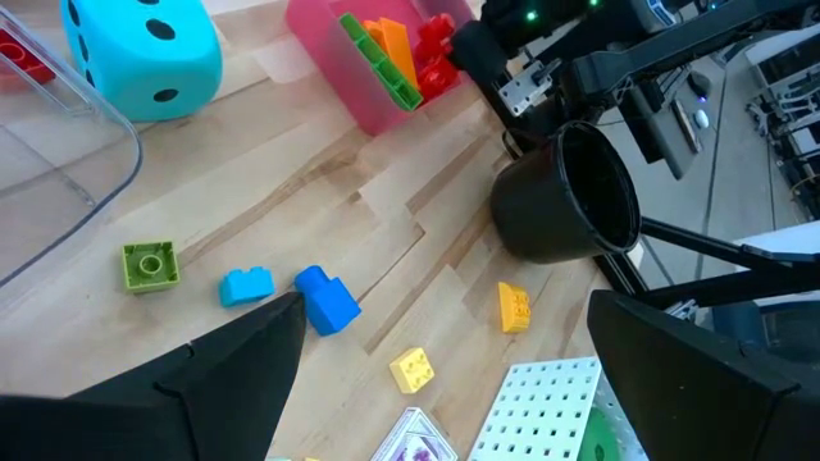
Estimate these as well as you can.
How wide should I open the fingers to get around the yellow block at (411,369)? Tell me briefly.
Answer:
34 mm
